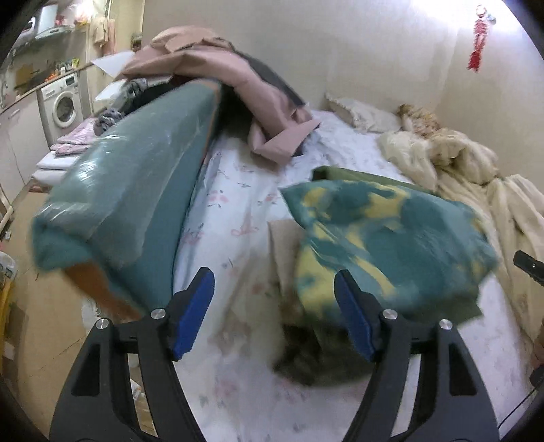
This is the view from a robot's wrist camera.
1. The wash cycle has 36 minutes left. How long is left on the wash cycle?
The wash cycle has 36 minutes left.
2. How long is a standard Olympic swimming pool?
50 metres
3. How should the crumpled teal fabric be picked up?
Pinch a fold and lift gently
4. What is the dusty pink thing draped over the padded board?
A piece of cloth
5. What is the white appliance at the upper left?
It is a front-loading washing machine.
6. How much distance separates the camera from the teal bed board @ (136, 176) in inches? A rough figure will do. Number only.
6
